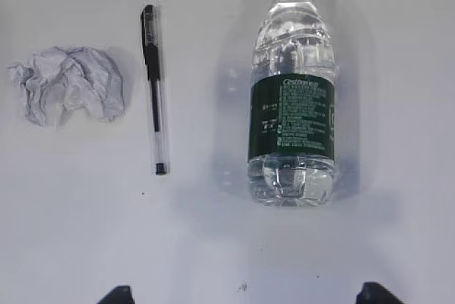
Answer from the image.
closer to viewer the bottle at (293,172) vs the paper at (71,80):
The bottle.
the paper at (71,80) width:
5.0 cm.
the pen at (148,16) camera depth:
38.9 cm.
